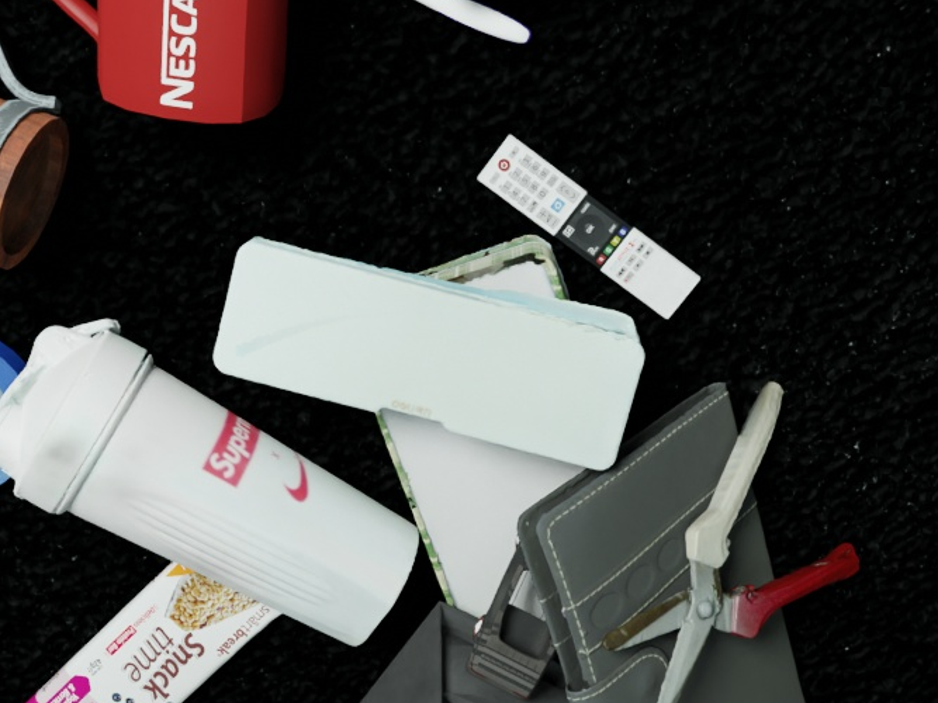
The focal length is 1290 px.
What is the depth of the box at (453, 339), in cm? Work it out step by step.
Edges: (225, 296), (632, 399)
Real span ≈ 20.0 cm
Span in the image = sqrt((632 - 225)^2 + (399 - 296)^2) = 420 px
Depth = focal length * real span / span in the image = 1290 * 20.0 / 420 = 61.4 cm
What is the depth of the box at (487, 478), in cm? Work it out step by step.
Edges: (456, 258), (485, 612)
Real span ≈ 18.7 cm
Span in the image = sqrt((485 - 456)^2 + (612 - 258)^2) = 355 px
Depth = focal length * real span / span in the image = 1290 * 18.7 / 355 = 68.0 cm
